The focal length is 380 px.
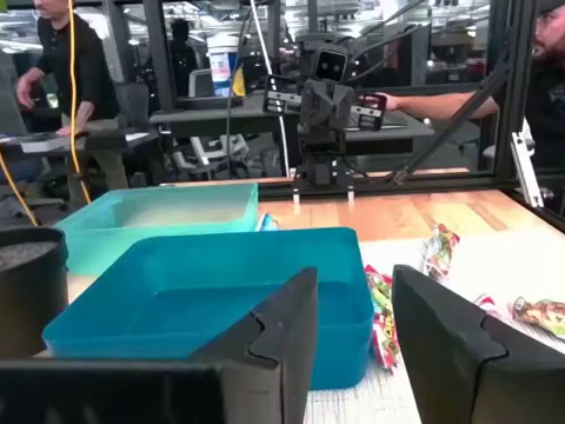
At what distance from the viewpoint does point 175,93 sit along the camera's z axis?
1.21 meters

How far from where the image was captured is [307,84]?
61.0cm

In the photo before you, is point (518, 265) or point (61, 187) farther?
point (61, 187)

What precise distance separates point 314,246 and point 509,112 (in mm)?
547

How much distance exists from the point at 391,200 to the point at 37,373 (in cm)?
77.3

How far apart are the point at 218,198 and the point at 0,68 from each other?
3581 millimetres

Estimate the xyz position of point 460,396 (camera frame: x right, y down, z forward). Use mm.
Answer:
(31, 32, 62)

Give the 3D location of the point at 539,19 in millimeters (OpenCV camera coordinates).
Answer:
(495, -372, 684)

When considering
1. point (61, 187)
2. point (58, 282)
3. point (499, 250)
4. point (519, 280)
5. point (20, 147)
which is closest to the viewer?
point (58, 282)

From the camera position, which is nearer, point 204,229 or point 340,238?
point 340,238

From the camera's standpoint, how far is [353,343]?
290 millimetres

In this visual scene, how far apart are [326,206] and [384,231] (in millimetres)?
166

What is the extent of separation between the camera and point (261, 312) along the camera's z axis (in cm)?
7.4

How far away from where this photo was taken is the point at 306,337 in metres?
0.08

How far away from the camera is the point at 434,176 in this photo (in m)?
0.83

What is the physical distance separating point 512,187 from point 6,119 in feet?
10.06

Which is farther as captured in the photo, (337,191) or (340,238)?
(337,191)

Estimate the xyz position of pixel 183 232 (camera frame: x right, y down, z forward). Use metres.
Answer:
(-0.128, 0.027, 0.512)

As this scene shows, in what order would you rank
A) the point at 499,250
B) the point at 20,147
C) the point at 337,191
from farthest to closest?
1. the point at 20,147
2. the point at 337,191
3. the point at 499,250

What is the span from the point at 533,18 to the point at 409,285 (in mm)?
814

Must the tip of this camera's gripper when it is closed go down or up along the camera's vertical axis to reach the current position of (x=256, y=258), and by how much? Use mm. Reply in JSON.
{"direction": "down", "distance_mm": 36}

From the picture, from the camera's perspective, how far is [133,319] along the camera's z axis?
1.407 ft

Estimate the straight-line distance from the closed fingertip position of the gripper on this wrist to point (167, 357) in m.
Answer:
0.23

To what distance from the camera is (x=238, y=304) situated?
0.45 m

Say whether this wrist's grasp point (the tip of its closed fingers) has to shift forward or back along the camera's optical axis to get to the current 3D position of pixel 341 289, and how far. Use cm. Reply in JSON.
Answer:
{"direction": "forward", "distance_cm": 34.7}

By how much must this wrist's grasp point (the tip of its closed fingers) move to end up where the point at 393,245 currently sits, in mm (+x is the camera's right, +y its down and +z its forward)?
(150, 32, 465)

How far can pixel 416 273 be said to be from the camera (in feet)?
0.30
